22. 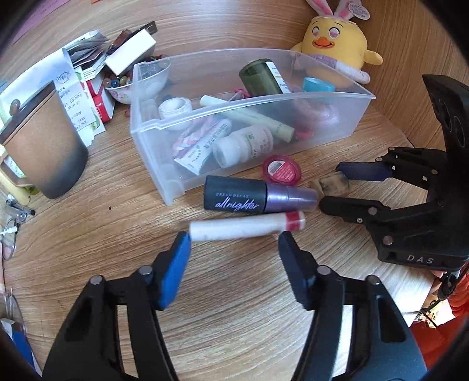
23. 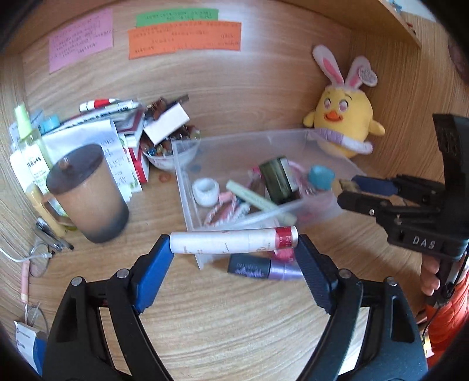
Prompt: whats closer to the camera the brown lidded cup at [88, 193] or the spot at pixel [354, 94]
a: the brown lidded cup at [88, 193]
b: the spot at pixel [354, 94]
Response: a

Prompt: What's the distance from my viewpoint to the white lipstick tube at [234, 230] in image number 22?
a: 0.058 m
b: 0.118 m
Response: b

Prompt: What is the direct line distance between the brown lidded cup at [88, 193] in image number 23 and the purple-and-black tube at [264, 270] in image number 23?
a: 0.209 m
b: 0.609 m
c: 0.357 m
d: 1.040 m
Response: a

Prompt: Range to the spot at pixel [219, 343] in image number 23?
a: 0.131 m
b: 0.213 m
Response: a

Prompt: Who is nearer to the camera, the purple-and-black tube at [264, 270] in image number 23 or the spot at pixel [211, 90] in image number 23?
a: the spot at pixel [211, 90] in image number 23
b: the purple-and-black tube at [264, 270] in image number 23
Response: b

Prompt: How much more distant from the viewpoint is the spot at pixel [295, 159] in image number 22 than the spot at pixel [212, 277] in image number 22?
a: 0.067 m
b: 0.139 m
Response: a

